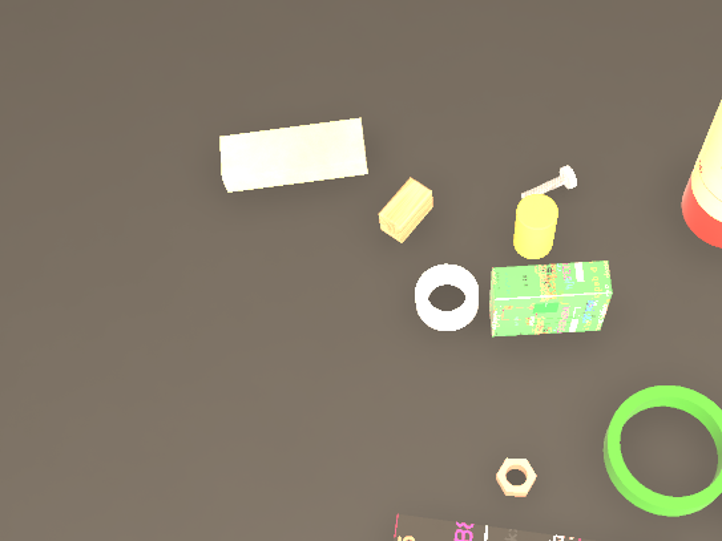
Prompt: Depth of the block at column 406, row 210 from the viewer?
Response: ~0.847 meters

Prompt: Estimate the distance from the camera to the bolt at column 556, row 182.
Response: ~0.867 meters

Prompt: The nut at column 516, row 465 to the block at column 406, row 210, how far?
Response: ~0.225 meters

